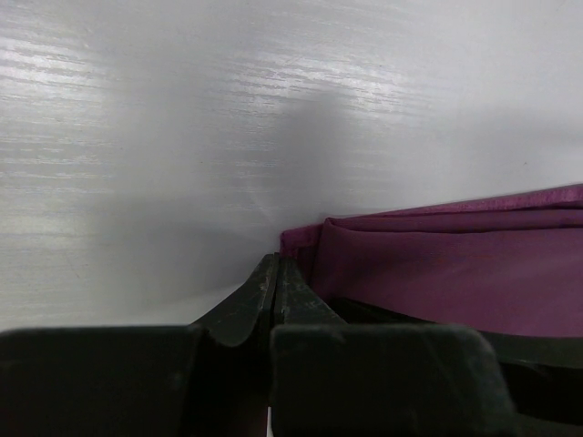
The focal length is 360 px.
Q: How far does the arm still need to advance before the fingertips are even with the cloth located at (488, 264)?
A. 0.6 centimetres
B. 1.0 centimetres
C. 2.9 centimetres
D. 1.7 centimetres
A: C
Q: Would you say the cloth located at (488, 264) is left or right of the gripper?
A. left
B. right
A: B
